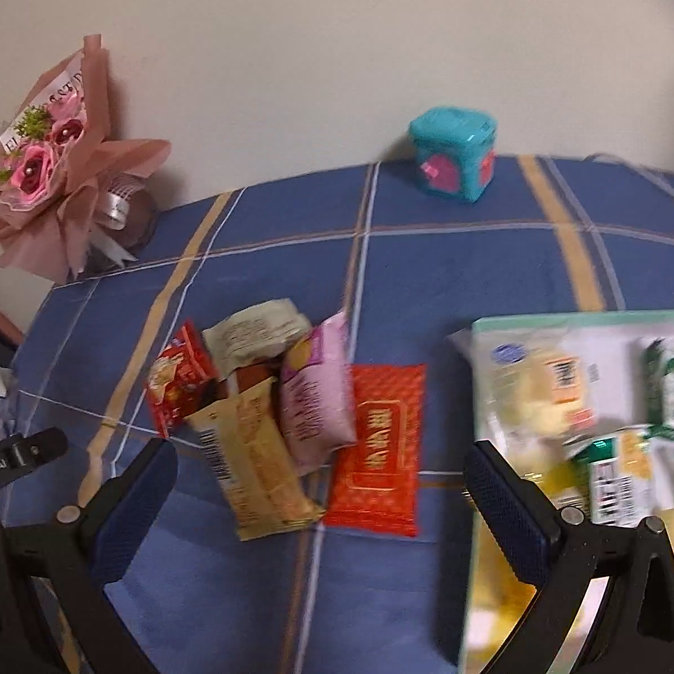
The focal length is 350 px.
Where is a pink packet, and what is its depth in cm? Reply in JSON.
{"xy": [317, 393], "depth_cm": 20.2}
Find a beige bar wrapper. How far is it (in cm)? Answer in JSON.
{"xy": [255, 473], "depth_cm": 18.0}
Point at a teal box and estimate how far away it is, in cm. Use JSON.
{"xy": [455, 160], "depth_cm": 28.2}
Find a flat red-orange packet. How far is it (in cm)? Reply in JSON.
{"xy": [381, 450], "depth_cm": 20.3}
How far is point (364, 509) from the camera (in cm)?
18.5
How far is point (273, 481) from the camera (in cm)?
18.2
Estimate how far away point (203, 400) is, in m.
0.27
